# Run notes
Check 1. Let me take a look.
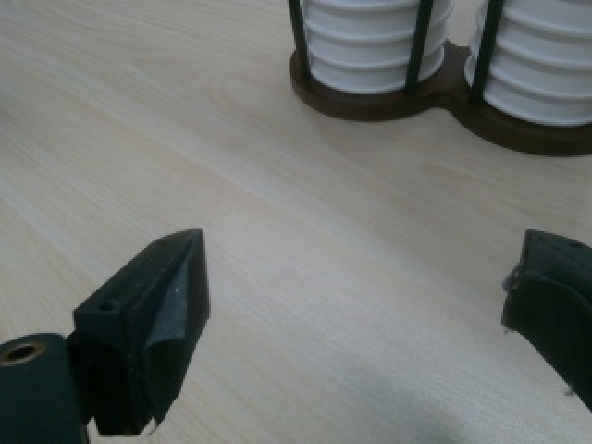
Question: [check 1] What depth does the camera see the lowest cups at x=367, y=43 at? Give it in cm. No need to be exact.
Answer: 21

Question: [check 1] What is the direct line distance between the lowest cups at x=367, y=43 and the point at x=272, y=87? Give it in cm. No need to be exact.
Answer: 8

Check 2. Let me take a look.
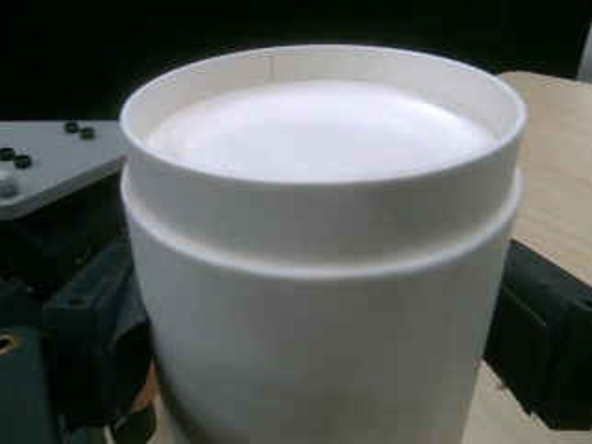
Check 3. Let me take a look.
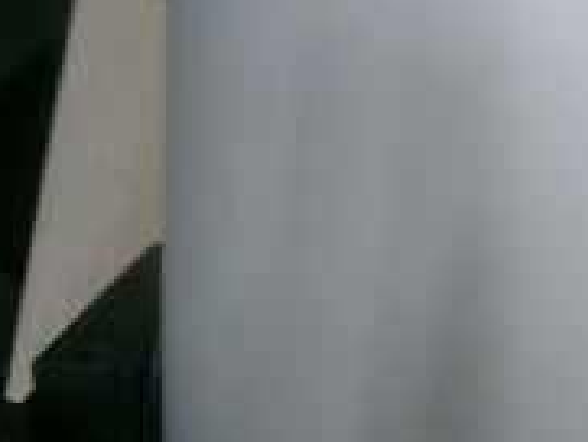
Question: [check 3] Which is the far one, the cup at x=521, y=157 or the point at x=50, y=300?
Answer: point at x=50, y=300

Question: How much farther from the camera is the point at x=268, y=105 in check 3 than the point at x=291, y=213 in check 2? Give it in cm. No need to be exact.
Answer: 2

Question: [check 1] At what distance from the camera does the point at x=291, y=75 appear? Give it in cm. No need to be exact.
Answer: 26

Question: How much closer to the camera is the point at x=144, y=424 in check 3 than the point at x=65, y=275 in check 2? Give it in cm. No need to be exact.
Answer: 3

